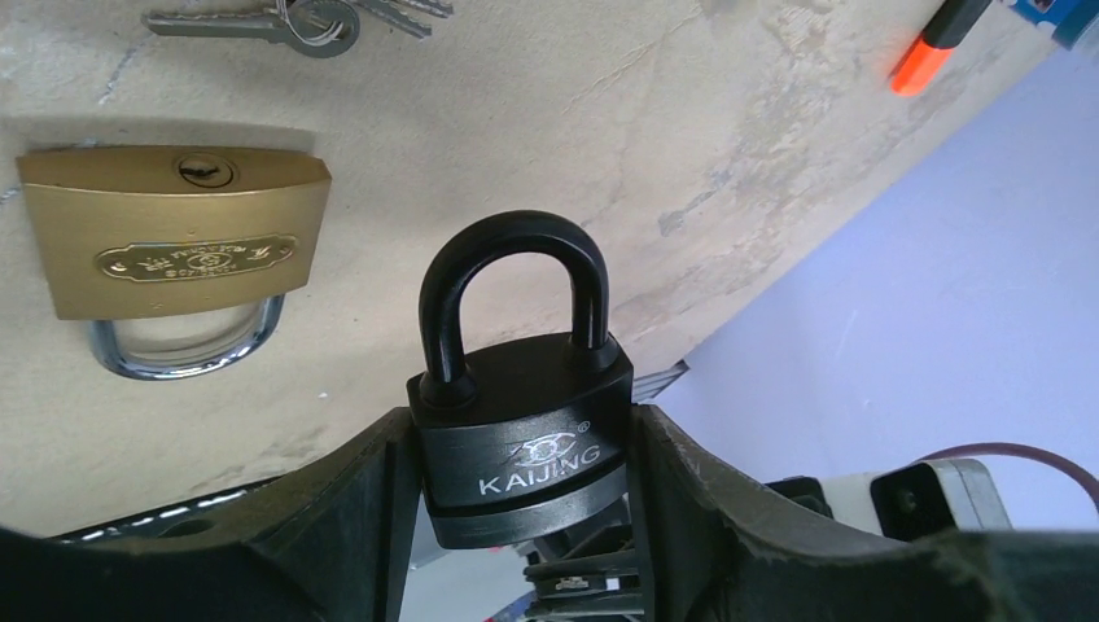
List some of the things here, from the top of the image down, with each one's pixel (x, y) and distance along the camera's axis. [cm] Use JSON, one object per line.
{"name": "silver key", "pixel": [322, 29], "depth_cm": 13.6}
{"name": "orange and black marker", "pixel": [909, 84], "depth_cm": 33.7}
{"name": "brass padlock", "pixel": [126, 231], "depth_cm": 13.6}

